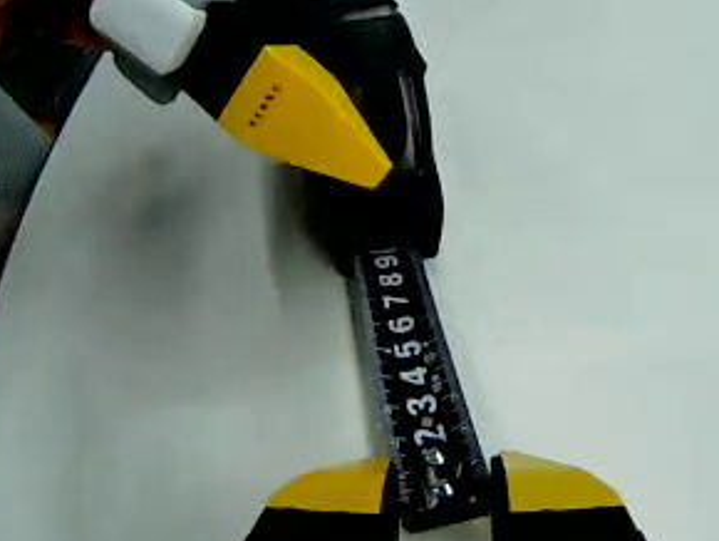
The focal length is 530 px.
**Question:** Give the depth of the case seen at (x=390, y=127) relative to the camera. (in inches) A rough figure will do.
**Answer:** Approximately 6 in.

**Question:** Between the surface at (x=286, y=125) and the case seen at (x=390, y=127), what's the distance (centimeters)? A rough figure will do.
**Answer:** ~4 cm

